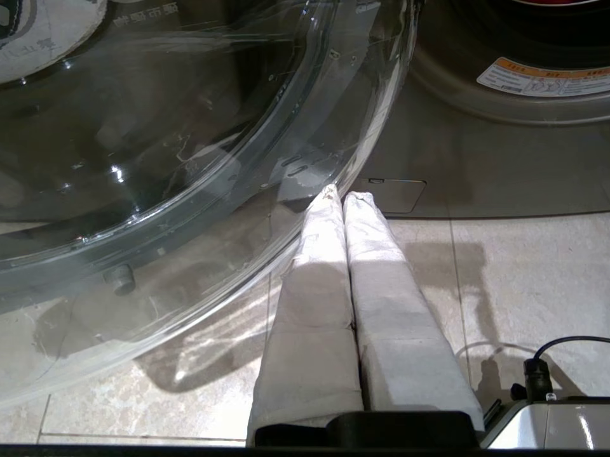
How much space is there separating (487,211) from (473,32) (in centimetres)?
38.4

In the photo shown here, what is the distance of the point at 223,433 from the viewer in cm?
63.2

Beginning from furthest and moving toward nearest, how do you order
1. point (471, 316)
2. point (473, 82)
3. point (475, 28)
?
point (471, 316) > point (473, 82) > point (475, 28)

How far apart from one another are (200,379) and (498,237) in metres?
0.590

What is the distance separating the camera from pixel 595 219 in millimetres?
800

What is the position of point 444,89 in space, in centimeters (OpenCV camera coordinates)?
(16.6, -16.6, 49.6)

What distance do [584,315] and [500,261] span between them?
164 millimetres

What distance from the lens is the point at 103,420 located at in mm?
636

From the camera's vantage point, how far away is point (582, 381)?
0.673m

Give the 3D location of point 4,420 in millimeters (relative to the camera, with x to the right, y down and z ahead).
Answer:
(-466, 299, 637)

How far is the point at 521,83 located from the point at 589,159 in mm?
202

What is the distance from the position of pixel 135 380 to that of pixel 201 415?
0.121 m

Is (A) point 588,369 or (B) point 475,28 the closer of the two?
(B) point 475,28

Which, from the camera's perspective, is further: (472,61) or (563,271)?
(563,271)

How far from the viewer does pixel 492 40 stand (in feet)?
1.503

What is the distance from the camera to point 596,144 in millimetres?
581

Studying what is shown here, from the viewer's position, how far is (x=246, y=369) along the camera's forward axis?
2.205ft

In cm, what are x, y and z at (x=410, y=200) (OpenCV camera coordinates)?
(18.0, -4.8, 71.3)

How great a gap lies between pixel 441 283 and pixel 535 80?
14.32 inches

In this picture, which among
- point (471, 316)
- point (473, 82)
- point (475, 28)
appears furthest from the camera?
point (471, 316)

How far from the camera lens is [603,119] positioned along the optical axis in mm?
527

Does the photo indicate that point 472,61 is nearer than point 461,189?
Yes

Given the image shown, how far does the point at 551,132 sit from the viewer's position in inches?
21.57
